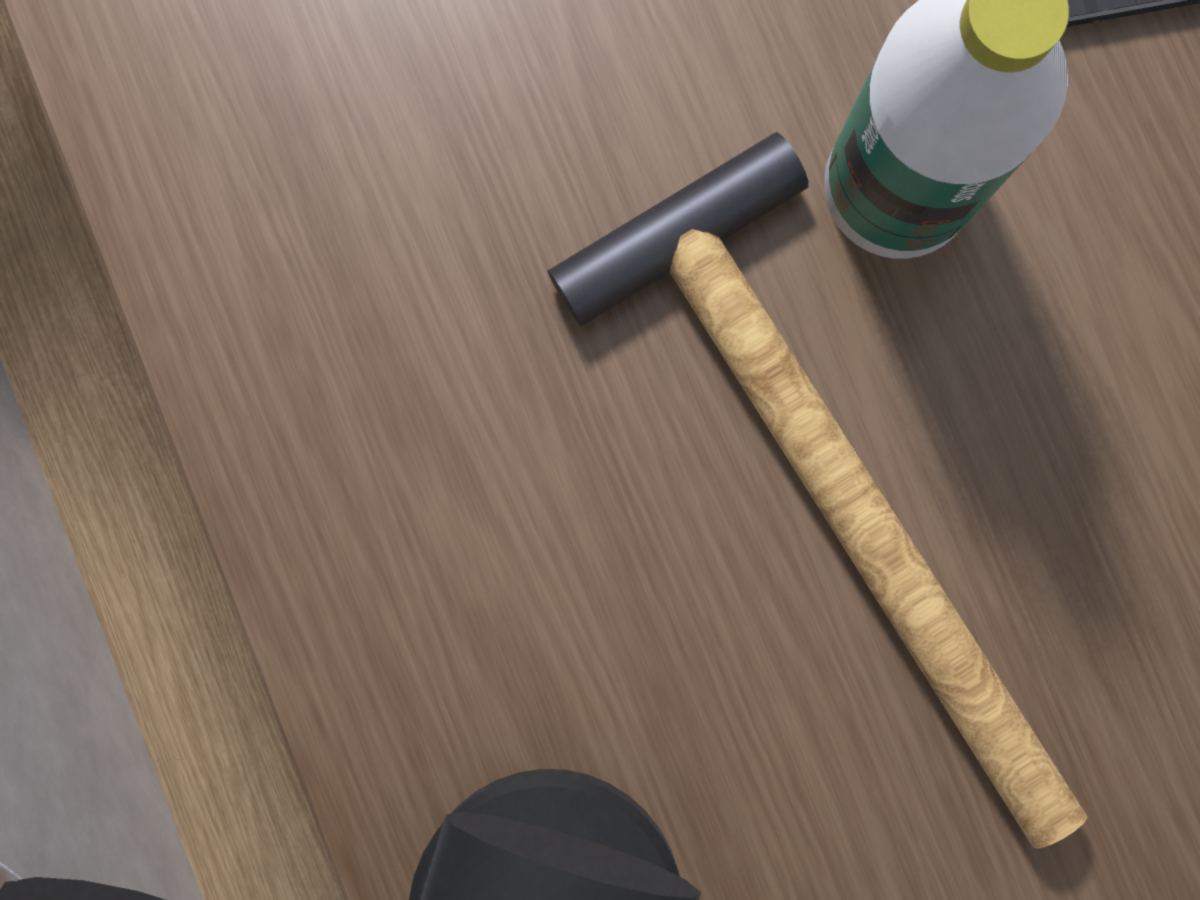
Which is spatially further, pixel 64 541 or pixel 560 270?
pixel 64 541

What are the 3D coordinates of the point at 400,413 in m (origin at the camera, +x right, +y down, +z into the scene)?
(-0.083, -0.015, 0.697)

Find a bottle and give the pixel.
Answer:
[945, 120]

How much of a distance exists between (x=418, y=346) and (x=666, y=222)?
11.6 centimetres

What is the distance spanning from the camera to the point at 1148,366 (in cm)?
69.9

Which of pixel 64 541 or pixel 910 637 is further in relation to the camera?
pixel 64 541

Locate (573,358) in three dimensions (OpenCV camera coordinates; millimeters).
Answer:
(-11, -38, 699)

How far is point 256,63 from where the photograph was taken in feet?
2.337

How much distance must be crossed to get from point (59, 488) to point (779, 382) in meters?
0.949

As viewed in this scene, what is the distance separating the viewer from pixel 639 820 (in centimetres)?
64.8

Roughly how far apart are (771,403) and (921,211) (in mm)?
100

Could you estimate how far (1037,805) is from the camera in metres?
0.656

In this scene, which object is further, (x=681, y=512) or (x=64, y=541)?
(x=64, y=541)

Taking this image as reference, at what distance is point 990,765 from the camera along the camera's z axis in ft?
2.175

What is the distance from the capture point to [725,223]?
68.2 centimetres

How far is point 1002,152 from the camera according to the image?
55.6 centimetres

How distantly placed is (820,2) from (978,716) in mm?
305

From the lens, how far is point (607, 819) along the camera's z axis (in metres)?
0.646
